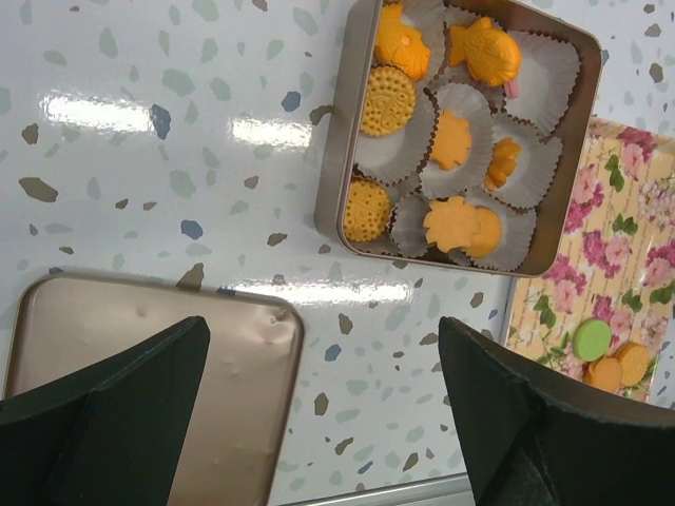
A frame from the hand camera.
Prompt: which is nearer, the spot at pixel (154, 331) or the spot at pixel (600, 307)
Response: The spot at pixel (154, 331).

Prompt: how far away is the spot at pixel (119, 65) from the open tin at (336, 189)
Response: 15.6 centimetres.

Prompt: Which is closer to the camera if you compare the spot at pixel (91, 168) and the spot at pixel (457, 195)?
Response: The spot at pixel (91, 168).

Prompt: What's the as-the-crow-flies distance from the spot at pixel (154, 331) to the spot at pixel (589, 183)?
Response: 39.7 centimetres.

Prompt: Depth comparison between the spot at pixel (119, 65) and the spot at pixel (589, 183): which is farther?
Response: The spot at pixel (589, 183).

